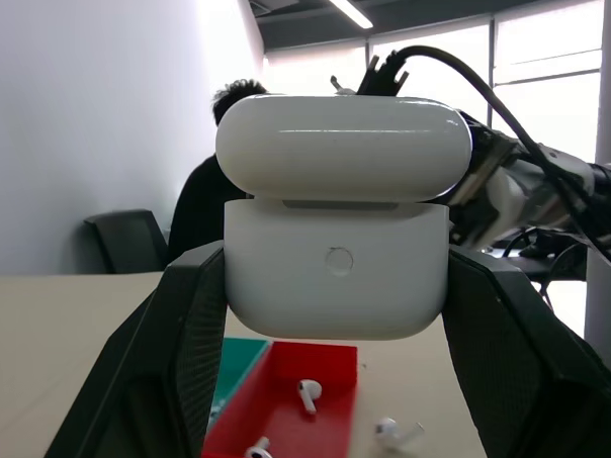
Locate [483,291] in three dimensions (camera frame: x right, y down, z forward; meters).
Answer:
(0.034, 0.012, 0.076)

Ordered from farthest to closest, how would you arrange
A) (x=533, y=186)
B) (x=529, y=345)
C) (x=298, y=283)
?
(x=533, y=186) → (x=298, y=283) → (x=529, y=345)

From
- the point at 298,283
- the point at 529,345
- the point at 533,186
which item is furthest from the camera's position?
the point at 533,186

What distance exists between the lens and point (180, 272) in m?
0.08

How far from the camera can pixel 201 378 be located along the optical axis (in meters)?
0.07

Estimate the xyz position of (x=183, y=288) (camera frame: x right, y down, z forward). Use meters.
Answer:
(-0.022, 0.011, 0.074)

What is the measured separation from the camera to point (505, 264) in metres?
0.08

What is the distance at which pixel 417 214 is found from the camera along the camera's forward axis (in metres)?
0.09

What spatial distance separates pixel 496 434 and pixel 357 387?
0.31m

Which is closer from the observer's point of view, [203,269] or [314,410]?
[203,269]

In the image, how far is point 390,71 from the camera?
22.7 centimetres

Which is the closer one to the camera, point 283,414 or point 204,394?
point 204,394

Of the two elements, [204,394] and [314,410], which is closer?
[204,394]

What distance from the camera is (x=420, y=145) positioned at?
0.252 feet

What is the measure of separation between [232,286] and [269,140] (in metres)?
0.03

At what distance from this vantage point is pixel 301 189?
0.08 meters

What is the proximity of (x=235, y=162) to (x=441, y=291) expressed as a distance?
52 millimetres

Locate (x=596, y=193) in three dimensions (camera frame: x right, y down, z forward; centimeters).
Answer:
(21.8, -2.7, 29.7)

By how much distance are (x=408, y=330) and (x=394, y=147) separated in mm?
39

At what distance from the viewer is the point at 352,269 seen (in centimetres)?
8.6

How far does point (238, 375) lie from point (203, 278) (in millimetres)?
334

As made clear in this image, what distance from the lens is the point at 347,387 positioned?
0.36 m

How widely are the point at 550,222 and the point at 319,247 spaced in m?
0.27
